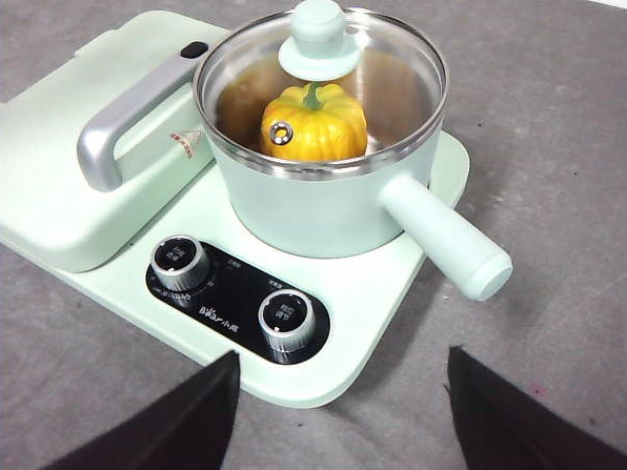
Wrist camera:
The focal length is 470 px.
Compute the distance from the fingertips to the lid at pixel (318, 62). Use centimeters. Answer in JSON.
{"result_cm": 20.4}
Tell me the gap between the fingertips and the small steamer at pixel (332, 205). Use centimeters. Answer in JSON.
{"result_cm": 16.6}
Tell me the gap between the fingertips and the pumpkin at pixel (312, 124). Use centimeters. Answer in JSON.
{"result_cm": 24.1}
